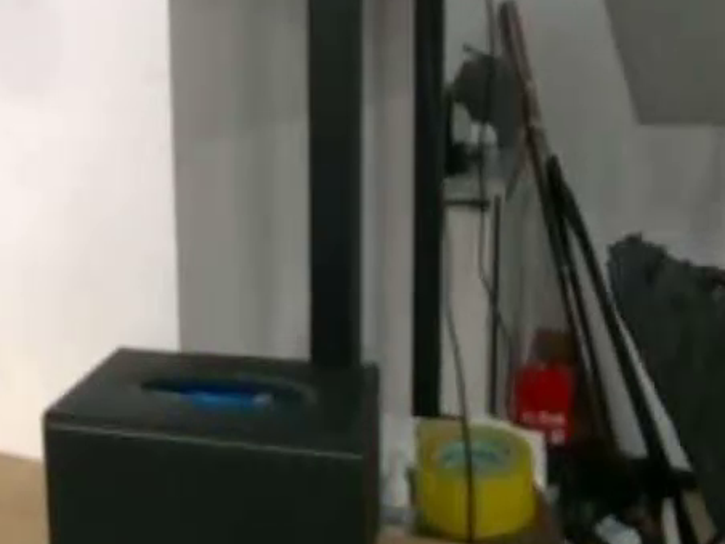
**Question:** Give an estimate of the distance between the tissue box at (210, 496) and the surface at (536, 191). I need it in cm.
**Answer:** That's roughly 237.9 centimeters.

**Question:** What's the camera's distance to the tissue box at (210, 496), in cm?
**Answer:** Close to 45.2 centimeters.

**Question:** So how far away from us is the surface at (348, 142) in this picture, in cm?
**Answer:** Roughly 67.6 centimeters.

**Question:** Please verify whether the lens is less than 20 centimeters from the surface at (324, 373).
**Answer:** No

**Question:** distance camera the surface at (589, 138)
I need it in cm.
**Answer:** About 268.7 centimeters from the camera.

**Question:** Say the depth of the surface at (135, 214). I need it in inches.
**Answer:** 23.9 inches, roughly.

